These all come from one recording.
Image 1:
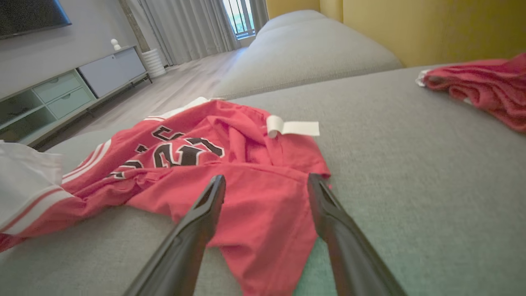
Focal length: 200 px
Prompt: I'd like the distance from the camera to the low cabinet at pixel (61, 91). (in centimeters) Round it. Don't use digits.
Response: One hundred sixty-eight centimetres.

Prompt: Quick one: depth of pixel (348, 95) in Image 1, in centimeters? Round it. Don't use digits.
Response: Twenty-nine centimetres.

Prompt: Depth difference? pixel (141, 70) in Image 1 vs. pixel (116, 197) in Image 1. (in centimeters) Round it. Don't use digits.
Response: Two hundred forty-two centimetres.

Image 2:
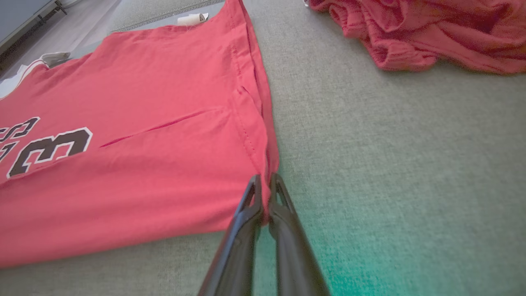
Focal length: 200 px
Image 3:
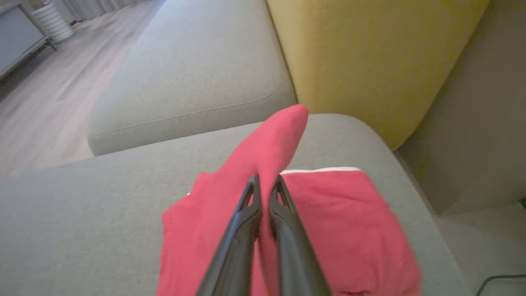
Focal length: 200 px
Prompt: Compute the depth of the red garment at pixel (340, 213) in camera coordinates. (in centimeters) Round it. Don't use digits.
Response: Twenty-one centimetres.

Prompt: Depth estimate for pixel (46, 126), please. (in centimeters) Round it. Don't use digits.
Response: One hundred twenty centimetres.

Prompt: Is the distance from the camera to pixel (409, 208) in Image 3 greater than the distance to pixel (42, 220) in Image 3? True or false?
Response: False.

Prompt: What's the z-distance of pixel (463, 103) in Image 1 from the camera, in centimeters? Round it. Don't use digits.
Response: Twenty-two centimetres.

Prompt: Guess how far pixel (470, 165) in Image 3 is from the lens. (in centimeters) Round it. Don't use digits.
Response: Forty-two centimetres.

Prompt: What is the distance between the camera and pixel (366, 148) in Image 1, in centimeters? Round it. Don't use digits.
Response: Twenty centimetres.

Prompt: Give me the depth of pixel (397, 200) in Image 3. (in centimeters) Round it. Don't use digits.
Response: Twenty-four centimetres.

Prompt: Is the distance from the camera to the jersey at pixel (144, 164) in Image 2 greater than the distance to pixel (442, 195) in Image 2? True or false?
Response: True.

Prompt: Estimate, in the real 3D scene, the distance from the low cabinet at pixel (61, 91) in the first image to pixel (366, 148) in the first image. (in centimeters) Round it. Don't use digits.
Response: Two hundred forty-five centimetres.

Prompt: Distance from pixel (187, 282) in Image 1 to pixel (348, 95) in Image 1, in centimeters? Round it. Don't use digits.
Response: Thirty-one centimetres.

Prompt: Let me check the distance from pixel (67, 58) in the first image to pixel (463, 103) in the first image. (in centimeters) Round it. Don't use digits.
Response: Three hundred ten centimetres.

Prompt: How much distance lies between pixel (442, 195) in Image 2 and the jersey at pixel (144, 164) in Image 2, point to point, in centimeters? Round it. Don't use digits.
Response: Seventeen centimetres.

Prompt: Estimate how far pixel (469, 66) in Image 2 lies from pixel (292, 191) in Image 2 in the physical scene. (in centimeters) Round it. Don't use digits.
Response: Fifteen centimetres.

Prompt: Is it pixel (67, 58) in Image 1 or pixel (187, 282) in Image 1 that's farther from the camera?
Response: Pixel (67, 58) in Image 1.

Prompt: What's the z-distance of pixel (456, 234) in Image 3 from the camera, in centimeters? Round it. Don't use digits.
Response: Fifty-three centimetres.

